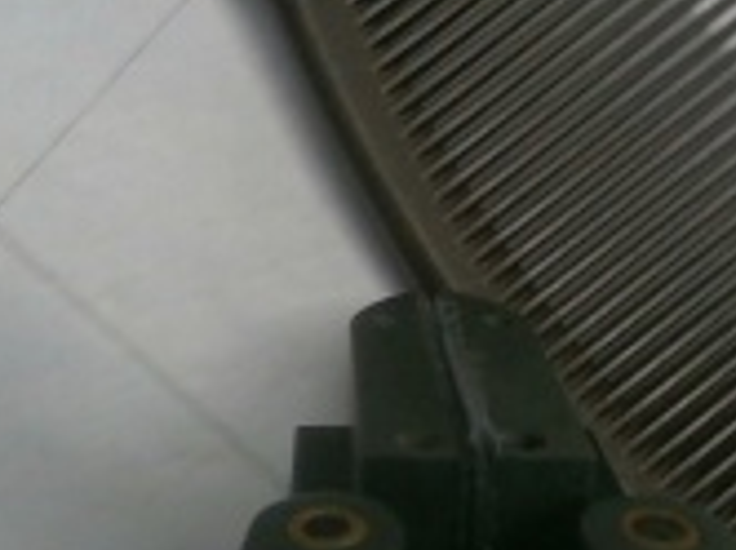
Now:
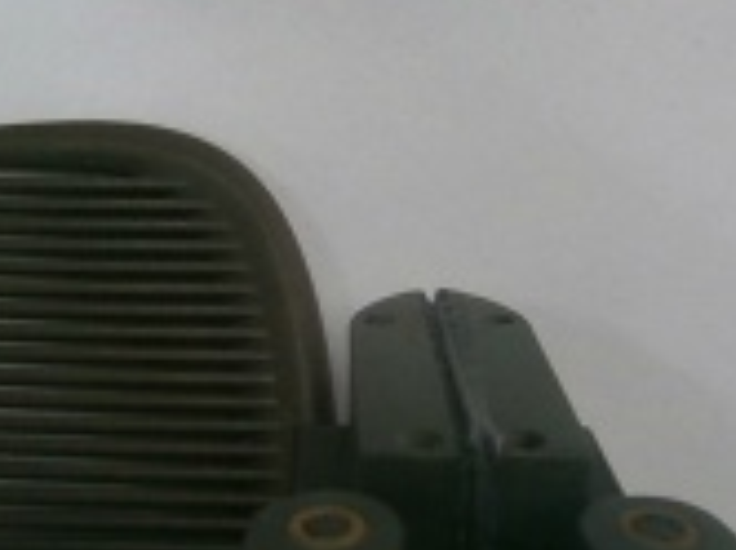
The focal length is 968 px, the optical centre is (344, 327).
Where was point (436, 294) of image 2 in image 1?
moved
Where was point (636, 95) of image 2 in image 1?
out of view
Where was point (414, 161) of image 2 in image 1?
out of view
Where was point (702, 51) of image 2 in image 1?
out of view
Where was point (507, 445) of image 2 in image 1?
on the gripper
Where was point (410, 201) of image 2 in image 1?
out of view
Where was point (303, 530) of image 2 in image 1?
on the gripper
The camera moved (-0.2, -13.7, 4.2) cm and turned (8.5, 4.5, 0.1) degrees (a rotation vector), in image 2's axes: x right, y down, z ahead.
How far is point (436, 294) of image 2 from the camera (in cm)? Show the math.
Match in image 1: it moved, so can't triangulate
Depth by eye ≈ 11.5 cm
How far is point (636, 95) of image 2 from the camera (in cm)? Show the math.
Match in image 1: out of view, so can't triangulate
Depth by eye ≈ 12.5 cm
